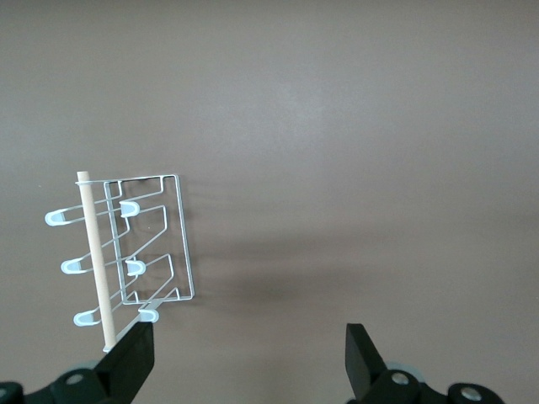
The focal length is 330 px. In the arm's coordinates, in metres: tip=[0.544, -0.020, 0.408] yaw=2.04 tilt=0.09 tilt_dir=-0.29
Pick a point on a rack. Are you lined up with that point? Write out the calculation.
Rack: pixel (100, 269)
Where the gripper would land: (280, 206)
Error right in the image ≈ -0.228 m
Error up in the image ≈ -0.054 m
Image right, in the arm's axes = (cos(yaw), sin(yaw)) = (cos(2.04), sin(2.04)) = (-0.452, 0.892)
Image up, in the arm's axes = (-sin(yaw), cos(yaw)) = (-0.892, -0.452)
Move = error right * image right + error up * image up = -0.228 * (-0.452, 0.892) + (-0.054) * (-0.892, -0.452) = (0.151, -0.179) m
Goal = tip + move = (0.544, -0.020) + (0.151, -0.179) = (0.695, -0.199) m
Distance to move = sqrt(0.151^2 + (-0.179)^2) = 0.234 m
Lined up (within 0.02 m)? 0.234 >= 0.02, so no
